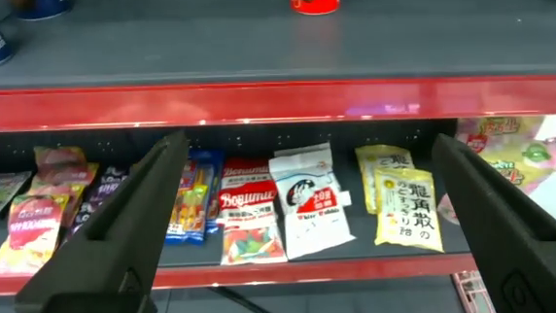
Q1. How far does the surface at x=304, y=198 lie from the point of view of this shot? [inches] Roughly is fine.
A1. 25 inches

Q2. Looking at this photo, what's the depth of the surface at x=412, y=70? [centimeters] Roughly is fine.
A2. 31 centimeters

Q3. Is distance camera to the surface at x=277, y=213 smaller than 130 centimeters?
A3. Yes

